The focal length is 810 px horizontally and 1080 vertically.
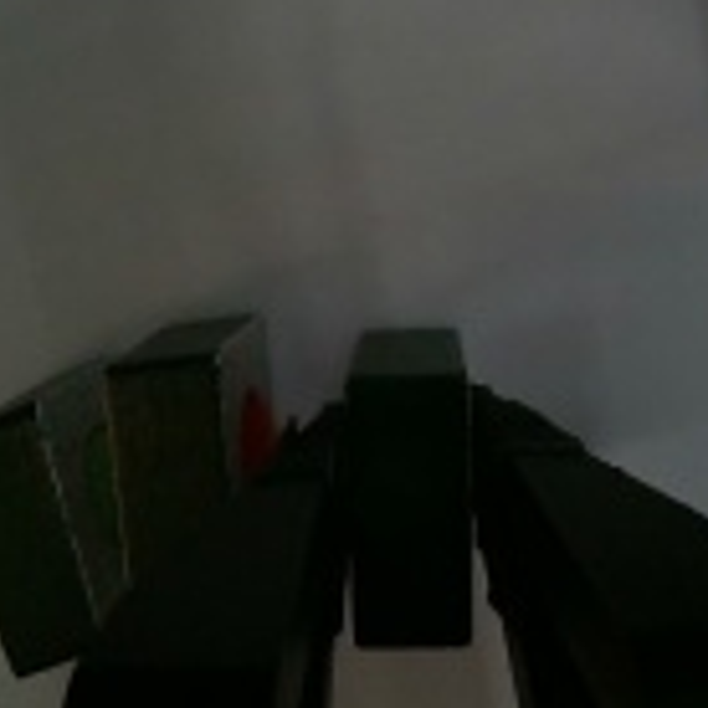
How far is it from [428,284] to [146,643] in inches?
4.07

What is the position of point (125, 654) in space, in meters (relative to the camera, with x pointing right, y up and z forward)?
(-0.022, -0.021, 0.076)

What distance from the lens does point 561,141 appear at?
0.162 meters

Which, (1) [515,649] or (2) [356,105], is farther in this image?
(2) [356,105]

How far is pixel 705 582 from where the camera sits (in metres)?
0.081

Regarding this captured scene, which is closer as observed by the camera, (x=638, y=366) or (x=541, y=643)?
(x=541, y=643)

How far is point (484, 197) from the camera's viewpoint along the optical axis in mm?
165

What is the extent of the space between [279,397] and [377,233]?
1.36 inches

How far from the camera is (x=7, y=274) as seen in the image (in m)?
0.180

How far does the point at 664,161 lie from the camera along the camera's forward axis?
0.160 metres

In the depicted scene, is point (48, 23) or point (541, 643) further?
point (48, 23)

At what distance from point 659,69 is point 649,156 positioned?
0.042 feet

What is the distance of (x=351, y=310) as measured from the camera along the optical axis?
17.2 cm

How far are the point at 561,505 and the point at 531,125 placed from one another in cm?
8.0

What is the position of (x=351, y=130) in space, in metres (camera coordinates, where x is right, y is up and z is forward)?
(0.000, 0.035, 0.167)

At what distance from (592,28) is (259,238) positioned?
7.6cm

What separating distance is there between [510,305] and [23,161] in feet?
0.355

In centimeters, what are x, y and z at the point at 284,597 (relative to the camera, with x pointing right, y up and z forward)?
(-0.7, -1.9, 8.5)

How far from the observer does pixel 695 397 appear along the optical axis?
16.6 centimetres

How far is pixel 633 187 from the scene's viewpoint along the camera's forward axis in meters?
0.162

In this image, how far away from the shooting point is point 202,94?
169mm
